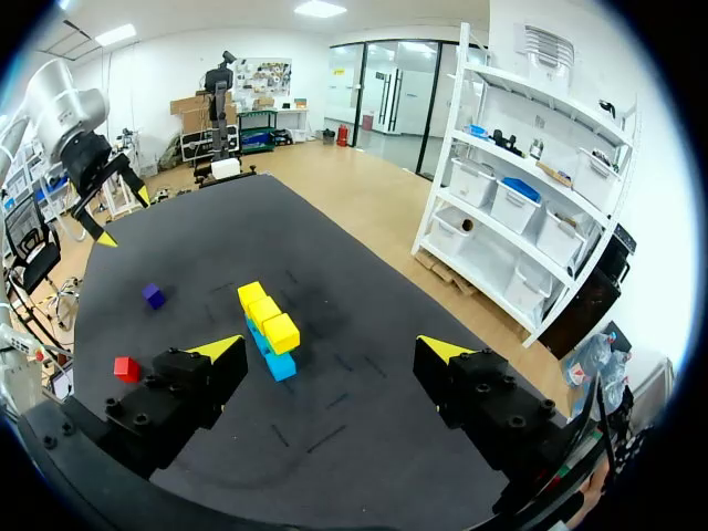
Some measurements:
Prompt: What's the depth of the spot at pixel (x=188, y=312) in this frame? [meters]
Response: 0.33 meters.

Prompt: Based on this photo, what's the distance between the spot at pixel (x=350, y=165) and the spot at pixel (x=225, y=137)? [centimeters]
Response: 175 centimeters.

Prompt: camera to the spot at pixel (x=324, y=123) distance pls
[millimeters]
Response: 4153 millimeters.

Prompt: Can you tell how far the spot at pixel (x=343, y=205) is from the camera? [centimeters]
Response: 220 centimeters.

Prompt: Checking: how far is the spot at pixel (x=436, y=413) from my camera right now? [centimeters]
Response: 25 centimeters.

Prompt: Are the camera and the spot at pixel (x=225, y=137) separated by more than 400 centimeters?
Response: No.

